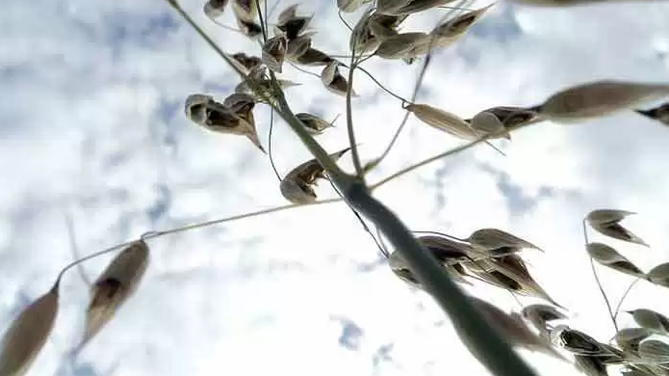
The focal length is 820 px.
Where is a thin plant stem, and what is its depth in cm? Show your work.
Pixel: (427, 162)
Edge pixels: (371, 186), (487, 136)
Size in the image = √((487 − 371)² + (186 − 136)²) = 126 px
True size ≈ 1.5 cm
Depth = focal length × true size / size in the image = 820 × 1.5 / 126 = 9.8 cm
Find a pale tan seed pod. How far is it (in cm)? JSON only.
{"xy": [12, 358], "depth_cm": 9.1}
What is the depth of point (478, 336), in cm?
7.4
